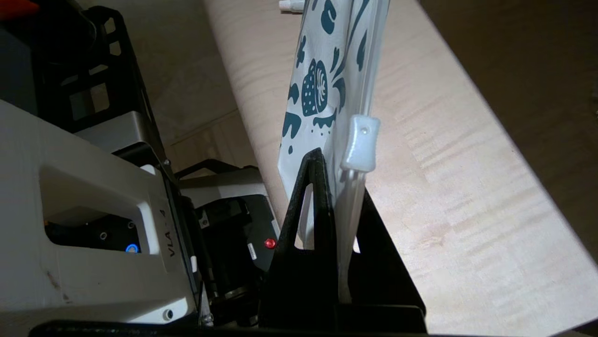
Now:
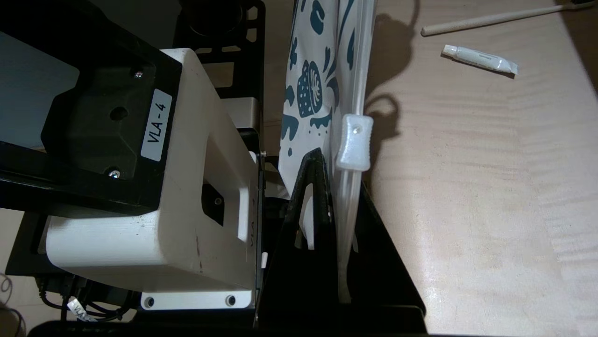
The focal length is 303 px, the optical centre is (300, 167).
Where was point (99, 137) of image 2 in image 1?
out of view
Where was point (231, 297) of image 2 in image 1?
[169, 311]
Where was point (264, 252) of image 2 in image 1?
[192, 257]
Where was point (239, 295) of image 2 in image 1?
[176, 306]
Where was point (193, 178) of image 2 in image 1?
[17, 215]
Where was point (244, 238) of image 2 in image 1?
[155, 251]
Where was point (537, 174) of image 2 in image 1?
[388, 95]
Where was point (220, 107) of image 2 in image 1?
[56, 134]
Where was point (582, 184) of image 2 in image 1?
[426, 91]
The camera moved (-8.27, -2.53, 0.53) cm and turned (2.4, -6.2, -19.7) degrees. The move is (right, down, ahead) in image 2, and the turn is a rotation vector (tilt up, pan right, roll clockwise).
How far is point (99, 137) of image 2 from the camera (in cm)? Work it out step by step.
Match in image 1: out of view, so can't triangulate
Depth by eye: about 14.7 cm
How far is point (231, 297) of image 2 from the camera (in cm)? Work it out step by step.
Match in image 1: (169, 311)
Lens distortion: small
Corrected for the turn = (169, 311) rotated by (-2.4, 6.2, 19.7) degrees = (163, 273)
Parallax in x = 163 - 231 = -68 px
Pixels from centre = 163 - 300 = -137 px
Depth = (focal length * move right - pixels from centre * move ahead) / parallax = (303 * (-8.27) - (-137) * 0.53) / (-68) = (-2505.81 - (-72.61)) / (-68) = -2433.2 / (-68) = 35.8 cm
